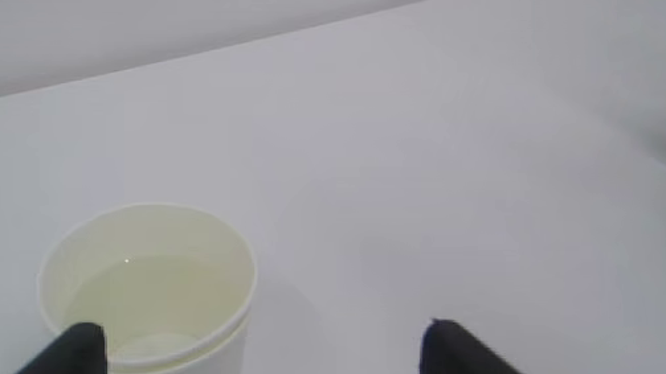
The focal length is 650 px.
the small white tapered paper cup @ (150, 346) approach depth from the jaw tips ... 14.1 centimeters
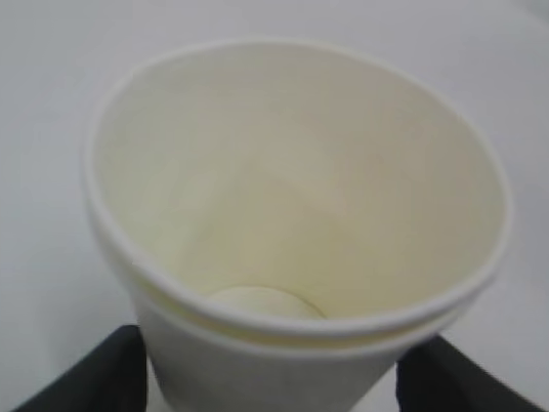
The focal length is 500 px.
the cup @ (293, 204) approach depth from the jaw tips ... 3.0 centimeters
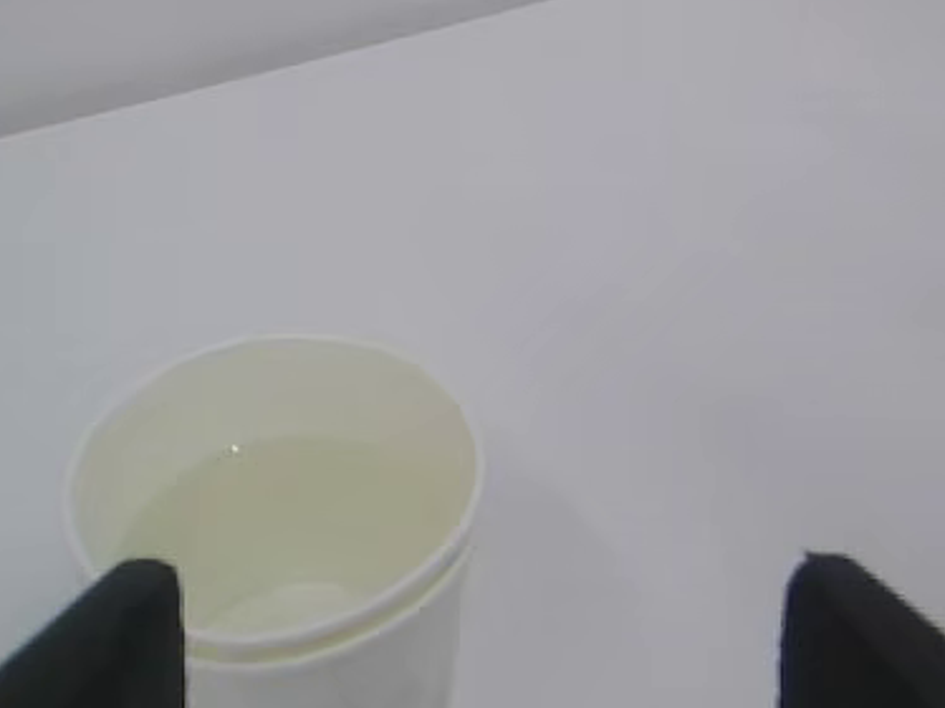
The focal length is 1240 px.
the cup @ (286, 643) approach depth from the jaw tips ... 5.1 centimeters
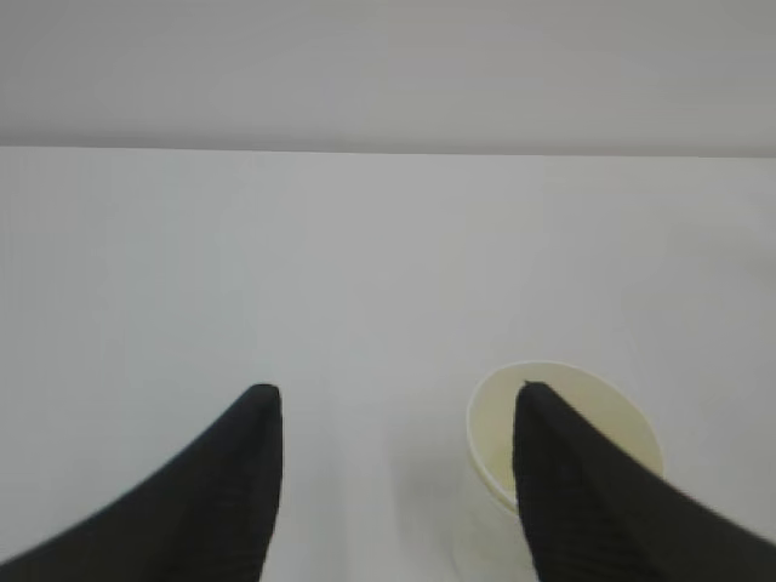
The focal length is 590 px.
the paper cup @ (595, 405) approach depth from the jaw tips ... 10.6 centimeters
